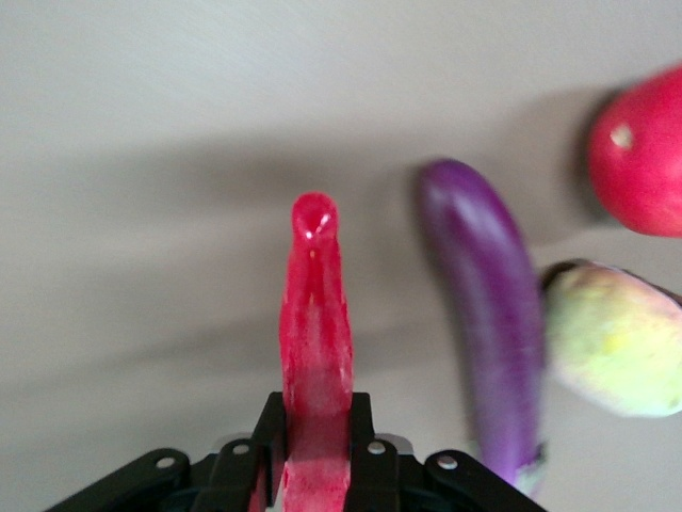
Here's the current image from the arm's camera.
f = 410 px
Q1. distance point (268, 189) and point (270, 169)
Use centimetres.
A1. 0.9

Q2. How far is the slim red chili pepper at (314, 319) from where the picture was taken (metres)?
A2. 0.133

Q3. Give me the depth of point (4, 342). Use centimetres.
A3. 19.2

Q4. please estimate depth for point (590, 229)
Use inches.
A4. 9.1

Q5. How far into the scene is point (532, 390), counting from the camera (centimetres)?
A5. 22.1

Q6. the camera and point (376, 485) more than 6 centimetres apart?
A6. yep

